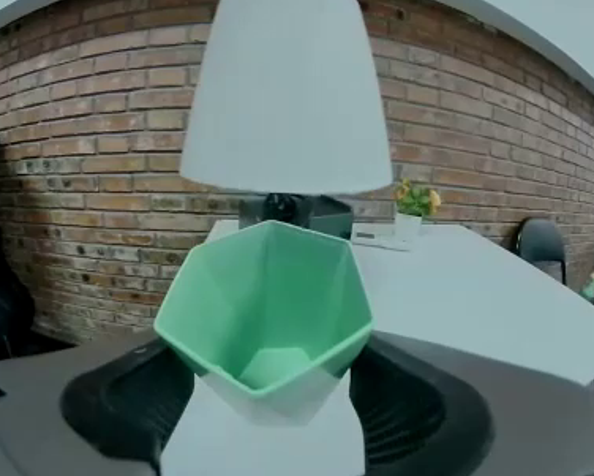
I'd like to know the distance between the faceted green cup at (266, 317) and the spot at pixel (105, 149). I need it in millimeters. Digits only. 757
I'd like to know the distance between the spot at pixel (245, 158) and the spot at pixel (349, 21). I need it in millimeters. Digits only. 143
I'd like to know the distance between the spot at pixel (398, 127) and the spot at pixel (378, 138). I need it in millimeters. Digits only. 565
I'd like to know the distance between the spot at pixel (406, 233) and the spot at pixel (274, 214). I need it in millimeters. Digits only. 462
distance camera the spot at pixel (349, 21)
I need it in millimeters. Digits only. 148
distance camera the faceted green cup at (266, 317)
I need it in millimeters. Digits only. 115
